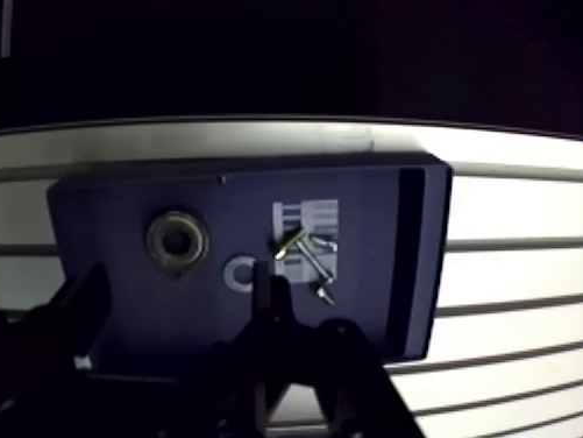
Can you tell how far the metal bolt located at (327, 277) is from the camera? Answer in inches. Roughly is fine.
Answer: About 10 inches.
